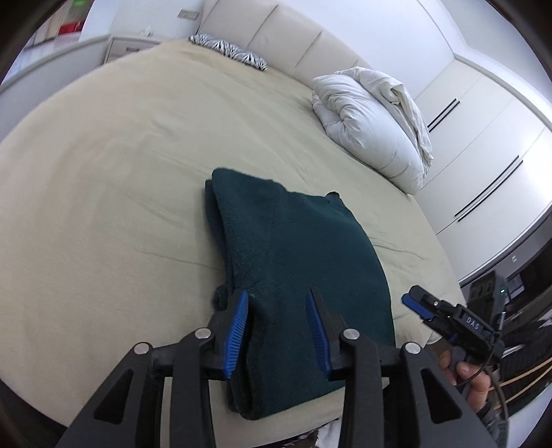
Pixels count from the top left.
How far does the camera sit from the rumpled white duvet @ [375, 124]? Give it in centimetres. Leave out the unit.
62.5
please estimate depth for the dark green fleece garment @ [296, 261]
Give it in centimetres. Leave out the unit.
19.1
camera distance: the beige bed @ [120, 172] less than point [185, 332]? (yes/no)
no
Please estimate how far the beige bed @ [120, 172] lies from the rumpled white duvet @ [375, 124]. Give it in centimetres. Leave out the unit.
77.2
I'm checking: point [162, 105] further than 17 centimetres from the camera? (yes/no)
yes
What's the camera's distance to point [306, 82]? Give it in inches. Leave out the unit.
57.8
